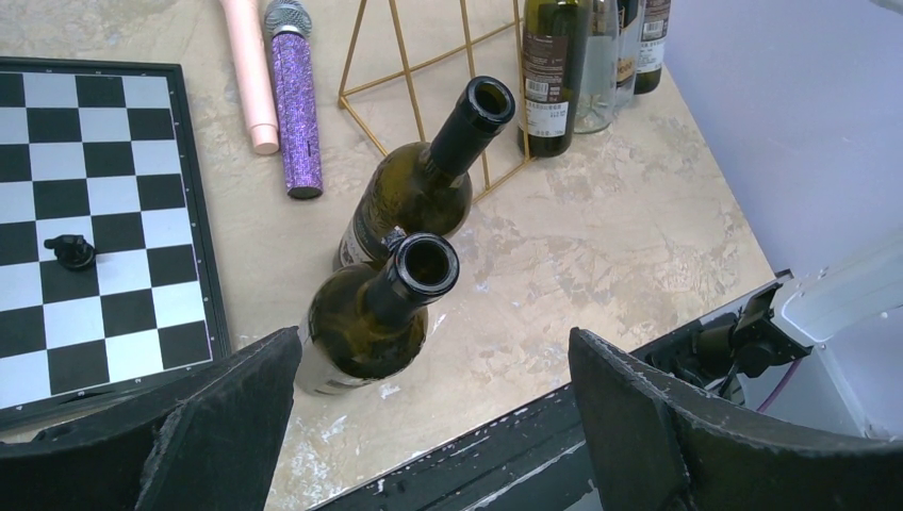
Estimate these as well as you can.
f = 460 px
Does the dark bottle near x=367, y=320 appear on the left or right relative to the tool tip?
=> left
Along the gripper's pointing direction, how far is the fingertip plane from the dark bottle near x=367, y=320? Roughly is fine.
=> about 6 cm
